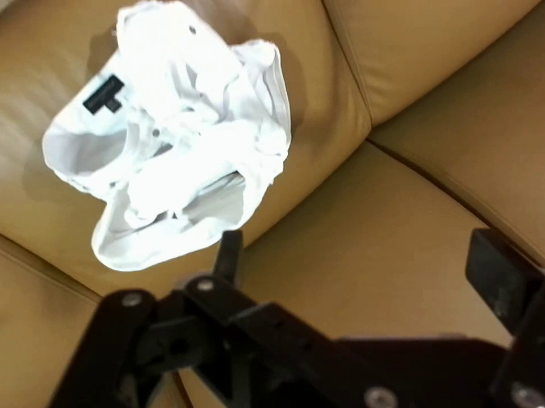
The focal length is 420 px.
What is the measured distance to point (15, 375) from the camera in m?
0.690

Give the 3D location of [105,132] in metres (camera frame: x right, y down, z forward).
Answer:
(-0.206, -0.088, 0.520)

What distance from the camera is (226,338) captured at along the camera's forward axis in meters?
0.098

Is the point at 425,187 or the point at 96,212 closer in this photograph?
the point at 96,212

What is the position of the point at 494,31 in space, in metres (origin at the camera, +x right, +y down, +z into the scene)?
(0.425, -0.332, 0.794)

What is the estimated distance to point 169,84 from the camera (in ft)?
1.600

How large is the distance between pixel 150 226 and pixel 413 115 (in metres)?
0.568

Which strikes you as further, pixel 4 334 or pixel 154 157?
pixel 4 334

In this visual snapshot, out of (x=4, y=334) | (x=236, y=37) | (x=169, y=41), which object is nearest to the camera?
(x=169, y=41)

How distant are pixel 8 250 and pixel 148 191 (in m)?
0.242

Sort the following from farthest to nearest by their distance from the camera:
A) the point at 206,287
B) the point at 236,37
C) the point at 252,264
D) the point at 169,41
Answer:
1. the point at 252,264
2. the point at 236,37
3. the point at 169,41
4. the point at 206,287

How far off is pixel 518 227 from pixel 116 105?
0.607 m

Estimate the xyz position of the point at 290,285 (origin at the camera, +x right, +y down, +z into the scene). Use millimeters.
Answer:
(31, 143, 728)

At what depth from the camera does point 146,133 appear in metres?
0.495

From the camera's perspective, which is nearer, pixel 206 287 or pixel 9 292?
pixel 206 287

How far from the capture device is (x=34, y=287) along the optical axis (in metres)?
0.647

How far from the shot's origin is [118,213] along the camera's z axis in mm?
553

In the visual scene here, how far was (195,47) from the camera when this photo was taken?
50.3 centimetres

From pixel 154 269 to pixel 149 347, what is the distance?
647mm

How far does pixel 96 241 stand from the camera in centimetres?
52.9

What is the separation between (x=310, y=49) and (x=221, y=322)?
613 millimetres

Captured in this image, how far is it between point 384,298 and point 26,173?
0.539 metres

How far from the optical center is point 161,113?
18.96 inches
